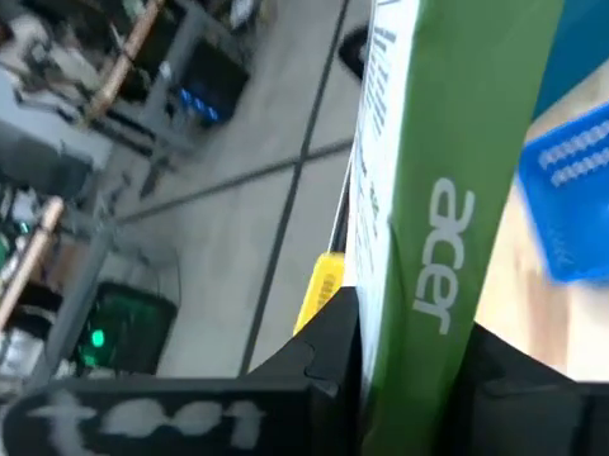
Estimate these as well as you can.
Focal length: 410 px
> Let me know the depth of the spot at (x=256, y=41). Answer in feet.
12.3 ft
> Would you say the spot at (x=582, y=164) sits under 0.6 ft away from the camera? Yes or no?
no
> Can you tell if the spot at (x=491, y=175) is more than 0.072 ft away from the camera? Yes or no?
yes
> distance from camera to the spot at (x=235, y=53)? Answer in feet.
12.0 ft
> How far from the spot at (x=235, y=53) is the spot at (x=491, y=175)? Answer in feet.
12.9 ft
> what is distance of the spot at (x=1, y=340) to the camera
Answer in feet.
7.8 ft
